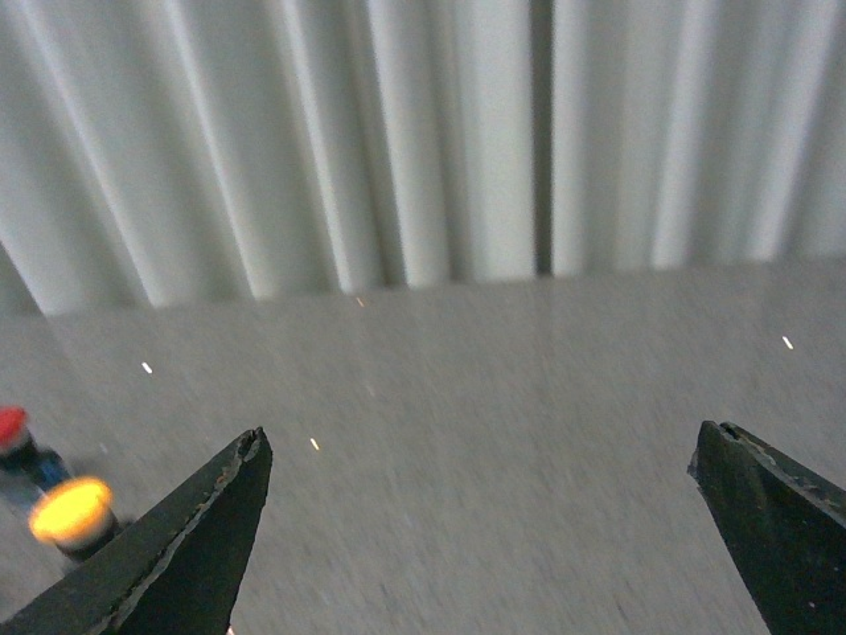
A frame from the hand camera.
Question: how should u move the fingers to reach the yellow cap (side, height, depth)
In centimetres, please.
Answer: 19.9 cm left, 16.2 cm down and 11.6 cm forward

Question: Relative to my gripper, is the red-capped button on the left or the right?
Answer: left

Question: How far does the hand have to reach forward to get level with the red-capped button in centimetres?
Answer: around 20.3 cm

